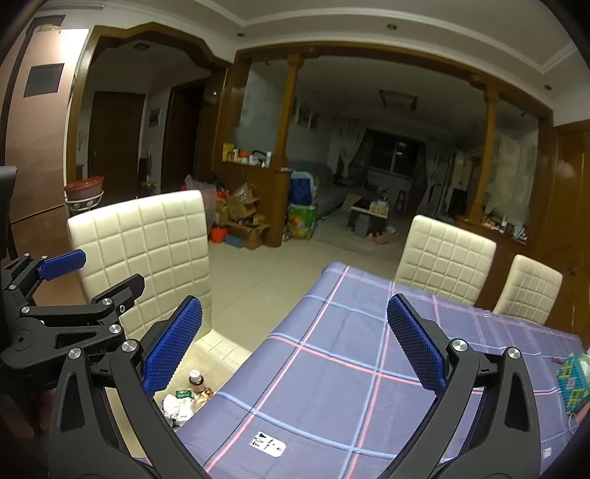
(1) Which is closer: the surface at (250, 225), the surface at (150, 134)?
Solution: the surface at (250, 225)
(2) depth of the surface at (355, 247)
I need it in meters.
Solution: 2.95 meters
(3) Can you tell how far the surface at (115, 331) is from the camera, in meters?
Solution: 0.08 meters
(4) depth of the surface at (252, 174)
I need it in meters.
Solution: 2.41 meters
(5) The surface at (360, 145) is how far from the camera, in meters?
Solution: 5.06 meters
